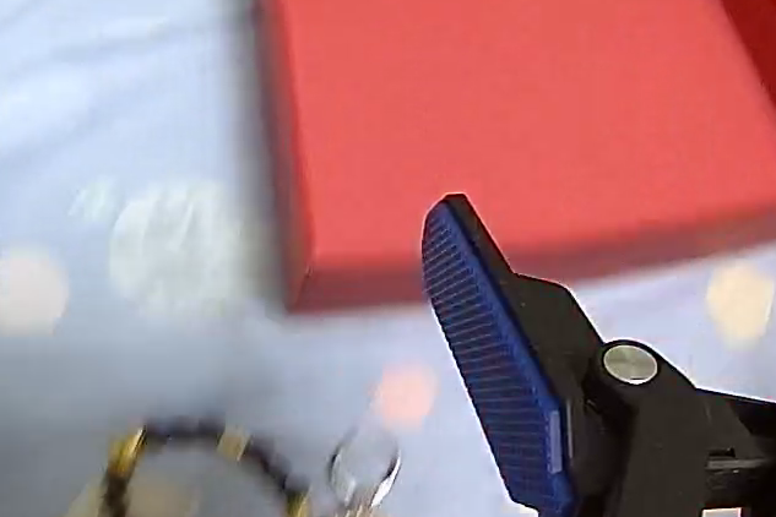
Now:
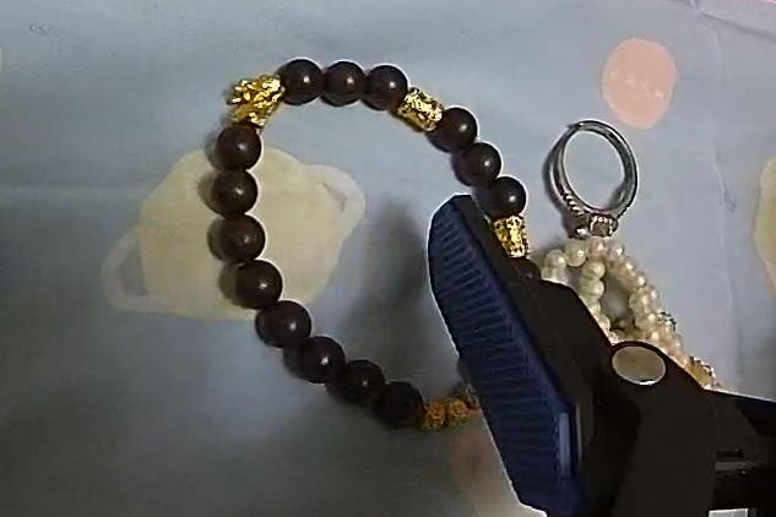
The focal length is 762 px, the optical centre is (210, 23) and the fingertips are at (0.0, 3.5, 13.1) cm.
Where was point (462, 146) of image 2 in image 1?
[263, 465]
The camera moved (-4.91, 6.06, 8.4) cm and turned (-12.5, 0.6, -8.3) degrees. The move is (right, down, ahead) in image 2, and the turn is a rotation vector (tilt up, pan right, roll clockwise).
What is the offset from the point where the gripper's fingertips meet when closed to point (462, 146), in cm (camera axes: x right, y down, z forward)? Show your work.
Match in image 1: (263, 465)
Lens distortion: large, but it has little effect on this depth
Without the rotation = (263, 465) rotated by (12.5, -0.6, 8.3) degrees = (203, 267)
Shift in x = 203 - 462 = -259 px
Pixels from centre = 203 - 210 = -7 px
Depth = (focal length × move right - pixels from centre × move ahead) / shift = (762 × (-4.91) - (-7) × 8.4) / (-259) = (-3741.42 - (-58.8)) / (-259) = -3682.62 / (-259) = 14.2 cm
Right of the camera ≈ 4.9 cm
Down from the camera ≈ 2.4 cm
Offset = (right, down, depth) - fingertips = (4.9, 2.4, 14.2) - (0.0, 3.5, 13.1) = (4.9, -1.1, 1.1) cm
Between the fingers? maybe
